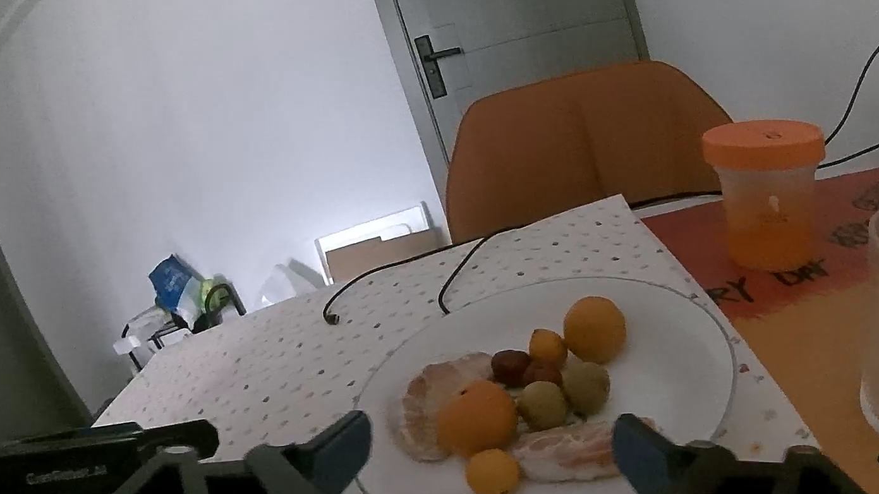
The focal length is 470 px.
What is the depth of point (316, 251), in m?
1.787
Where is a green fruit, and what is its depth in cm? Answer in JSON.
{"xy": [586, 380], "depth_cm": 24.3}
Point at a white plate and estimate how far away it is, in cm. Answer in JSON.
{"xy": [673, 374], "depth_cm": 23.6}
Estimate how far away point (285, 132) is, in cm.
157.4
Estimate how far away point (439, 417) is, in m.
0.236
